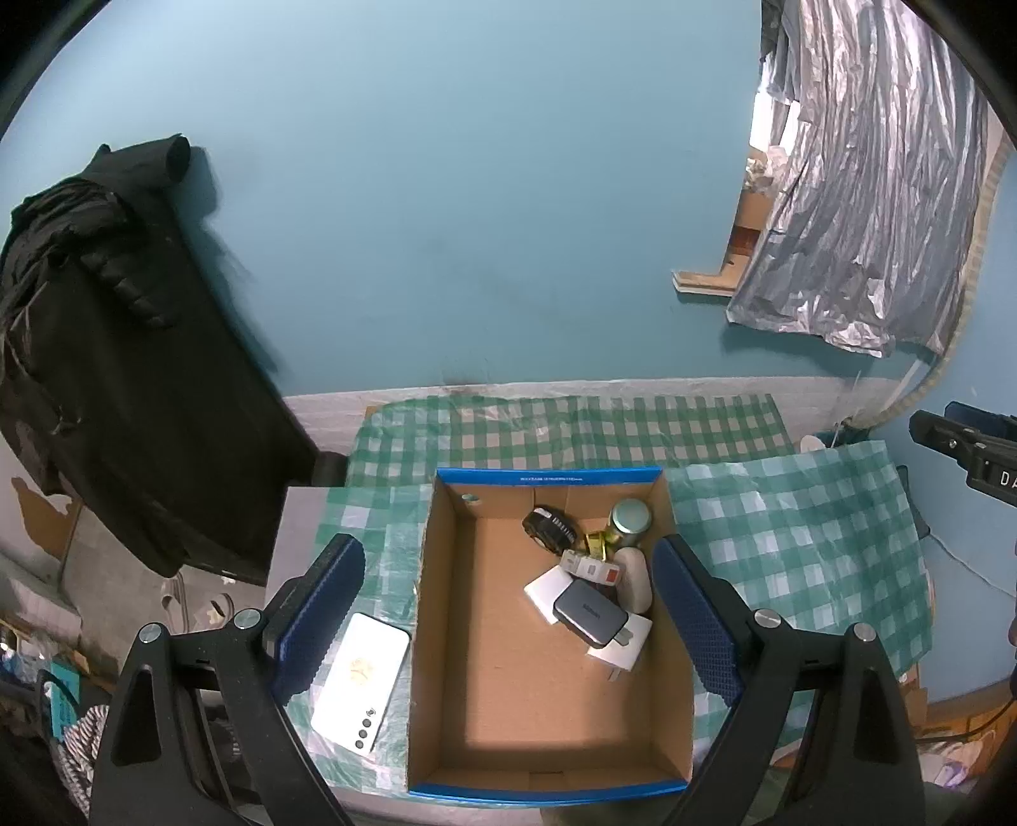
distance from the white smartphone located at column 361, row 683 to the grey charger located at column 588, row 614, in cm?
25.6 centimetres
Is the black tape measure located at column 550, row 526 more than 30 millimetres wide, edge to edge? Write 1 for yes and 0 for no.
1
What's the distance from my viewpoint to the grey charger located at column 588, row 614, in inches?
12.6 inches
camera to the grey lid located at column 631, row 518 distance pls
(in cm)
37.7 centimetres
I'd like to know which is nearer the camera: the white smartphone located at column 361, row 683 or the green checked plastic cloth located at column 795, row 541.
the white smartphone
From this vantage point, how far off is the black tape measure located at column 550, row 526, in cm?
38.6 centimetres
